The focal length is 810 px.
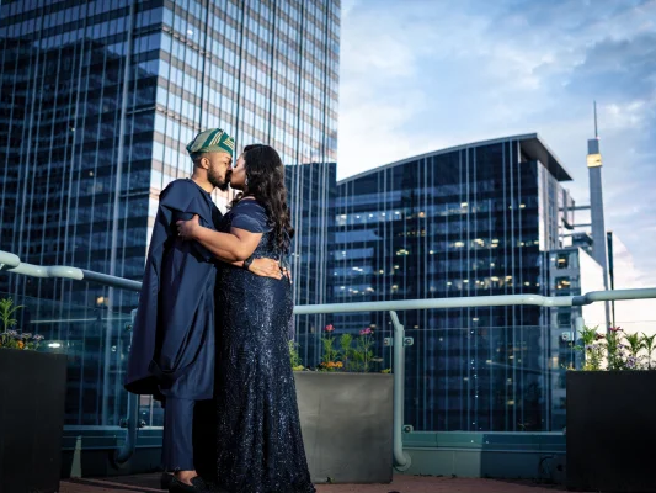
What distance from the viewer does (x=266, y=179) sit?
137 inches

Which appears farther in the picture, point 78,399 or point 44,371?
point 78,399

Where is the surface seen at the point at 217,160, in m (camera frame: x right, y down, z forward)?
(-0.49, -0.38, 3.54)

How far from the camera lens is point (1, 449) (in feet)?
10.8

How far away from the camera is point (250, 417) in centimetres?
321

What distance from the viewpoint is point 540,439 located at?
19.7 feet

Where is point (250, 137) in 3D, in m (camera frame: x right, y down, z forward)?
(-7.40, -10.39, 76.83)

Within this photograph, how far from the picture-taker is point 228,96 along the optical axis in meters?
76.3

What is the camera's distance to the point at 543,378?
617 cm

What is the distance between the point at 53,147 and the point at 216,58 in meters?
17.3

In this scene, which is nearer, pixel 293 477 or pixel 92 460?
pixel 293 477

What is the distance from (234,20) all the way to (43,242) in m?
28.2

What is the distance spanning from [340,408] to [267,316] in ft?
8.13

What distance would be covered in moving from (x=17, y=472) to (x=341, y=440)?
263 cm

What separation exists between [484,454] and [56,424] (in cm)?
353

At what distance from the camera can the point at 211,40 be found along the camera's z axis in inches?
2962

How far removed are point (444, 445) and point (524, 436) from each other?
61cm

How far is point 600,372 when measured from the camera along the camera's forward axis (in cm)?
522

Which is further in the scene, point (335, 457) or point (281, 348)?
point (335, 457)

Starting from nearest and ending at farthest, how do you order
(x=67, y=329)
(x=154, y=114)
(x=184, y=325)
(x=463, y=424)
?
1. (x=184, y=325)
2. (x=67, y=329)
3. (x=463, y=424)
4. (x=154, y=114)

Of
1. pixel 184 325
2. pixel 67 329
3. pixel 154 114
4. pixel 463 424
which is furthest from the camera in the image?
pixel 154 114

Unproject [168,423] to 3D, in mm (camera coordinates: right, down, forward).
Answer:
(-626, 691, 3145)

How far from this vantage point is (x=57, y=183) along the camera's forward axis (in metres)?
73.4
